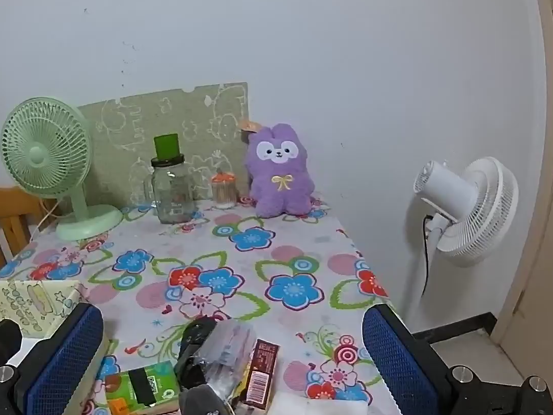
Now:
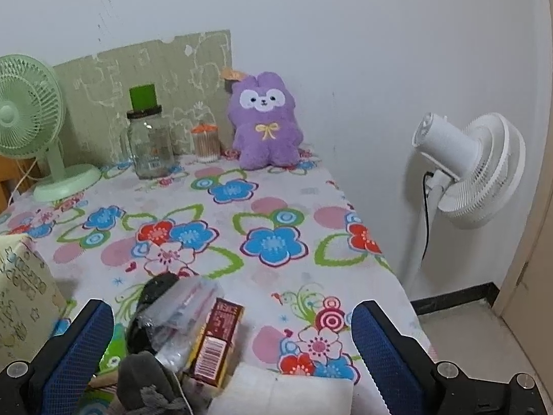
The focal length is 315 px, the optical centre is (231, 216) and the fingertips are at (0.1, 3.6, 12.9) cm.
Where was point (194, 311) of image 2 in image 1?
[238, 350]
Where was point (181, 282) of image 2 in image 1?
[220, 325]
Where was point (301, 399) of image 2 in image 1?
out of view
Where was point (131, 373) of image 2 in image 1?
[195, 402]
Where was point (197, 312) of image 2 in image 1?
[241, 351]
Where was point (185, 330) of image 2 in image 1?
[233, 366]
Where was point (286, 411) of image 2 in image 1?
out of view
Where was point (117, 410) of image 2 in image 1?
out of view
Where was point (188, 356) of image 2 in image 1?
[235, 387]
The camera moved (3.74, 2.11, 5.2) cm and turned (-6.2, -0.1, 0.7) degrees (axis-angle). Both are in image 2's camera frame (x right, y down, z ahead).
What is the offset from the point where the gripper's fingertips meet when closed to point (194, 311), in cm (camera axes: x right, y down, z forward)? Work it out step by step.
Match in image 1: (238, 350)
Lens distortion: small
Corrected for the turn = (238, 350) rotated by (6.2, 0.1, -0.7) degrees = (240, 311)
Parallax in x = 240 - 194 = 46 px
Pixels from centre = 240 - 231 = 9 px
Depth = (focal length × move right - pixels from centre × move ahead) / parallax = (315 × 3.74 - 9 × 5.2) / 46 = (1178.1 - 46.8) / 46 = 1131.3 / 46 = 24.6 cm
Right of the camera ≈ -3.0 cm
Down from the camera ≈ 7.6 cm
Offset = (right, down, depth) - fingertips = (-3.0, 7.6, 24.6) - (0.1, 3.6, 12.9) = (-3.1, 4.0, 11.7) cm
Between the fingers? no
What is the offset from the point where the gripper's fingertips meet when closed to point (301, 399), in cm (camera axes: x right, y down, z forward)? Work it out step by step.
Match in image 1: out of view, so can't triangulate
Estimated depth ≈ 17.5 cm
Right of the camera ≈ 4.5 cm
Down from the camera ≈ 11.8 cm
Offset = (right, down, depth) - fingertips = (4.5, 11.8, 17.5) - (0.1, 3.6, 12.9) = (4.4, 8.2, 4.6) cm
Between the fingers? no
